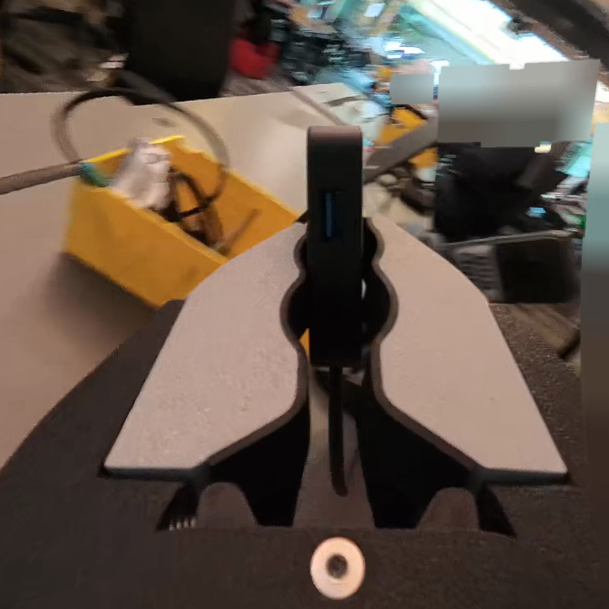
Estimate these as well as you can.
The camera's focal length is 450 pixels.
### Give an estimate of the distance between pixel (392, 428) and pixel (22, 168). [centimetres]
61.8cm

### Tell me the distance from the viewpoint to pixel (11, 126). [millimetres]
597mm

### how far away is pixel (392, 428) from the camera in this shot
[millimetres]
71mm

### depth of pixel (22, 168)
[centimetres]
54.9cm

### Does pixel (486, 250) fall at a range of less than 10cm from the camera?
no

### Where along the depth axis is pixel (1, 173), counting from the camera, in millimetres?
526mm

